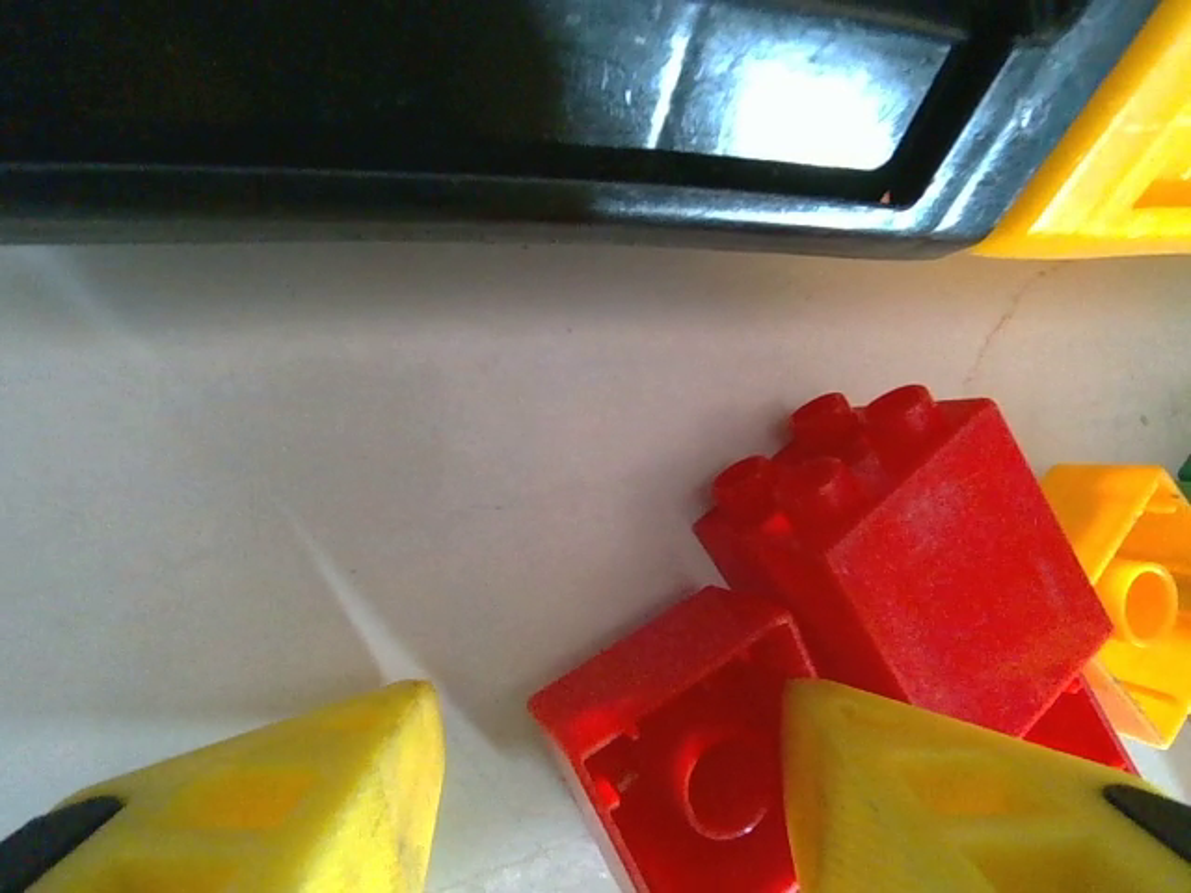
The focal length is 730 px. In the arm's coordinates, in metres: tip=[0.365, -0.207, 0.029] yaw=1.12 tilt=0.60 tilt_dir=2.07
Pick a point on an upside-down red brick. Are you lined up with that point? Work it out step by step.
Upside-down red brick: at (682, 746)
Going straight down, the gripper lands at: (608, 717)
Error right in the picture ≈ 0.005 m
Error up in the picture ≈ -0.001 m
Picture right, in the arm's axes = (cos(yaw), sin(yaw)) = (cos(1.12), sin(1.12)) = (0.436, 0.900)
Picture up, in the arm's axes = (-sin(yaw), cos(yaw)) = (-0.900, 0.436)
Move = error right × picture right + error up × picture up = 0.005 × (0.436, 0.900) + (-0.001) × (-0.900, 0.436) = (0.003, 0.004) m
New position = tip + move = (0.365, -0.207) + (0.003, 0.004) = (0.368, -0.203) m
Length of the move = √(0.003² + 0.004²) = 0.005 m
Lined up (within 0.02 m)? 0.005 < 0.02, so yes
